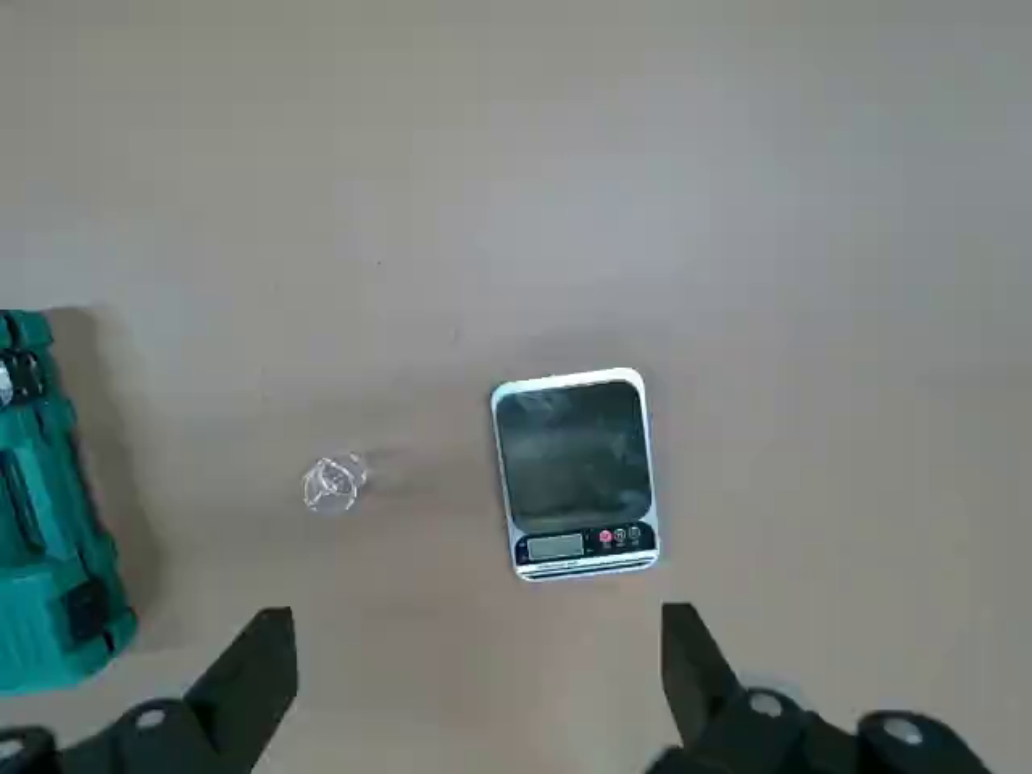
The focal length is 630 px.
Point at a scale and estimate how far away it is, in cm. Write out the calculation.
Pixel: (576, 458)
Edge pixels: (564, 374), (589, 574)
Size in the image = √((589 - 564)² + (574 - 374)²) = 202 px
Physical size ≈ 19.9 cm
Distance from the camera = focal length · physical size / size in the image = 630 · 19.9 / 202 = 62.1 cm
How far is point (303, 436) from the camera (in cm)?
61.8
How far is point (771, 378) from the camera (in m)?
0.608
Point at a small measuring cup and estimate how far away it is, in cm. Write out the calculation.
Pixel: (332, 482)
Edge pixels: (303, 483), (365, 483)
Size in the image = 365 - 303 = 62 px
Physical size ≈ 6.1 cm
Distance from the camera = focal length · physical size / size in the image = 630 · 6.1 / 62 = 62.0 cm
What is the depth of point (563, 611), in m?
0.644
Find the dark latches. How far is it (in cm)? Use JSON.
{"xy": [87, 610], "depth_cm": 57.7}
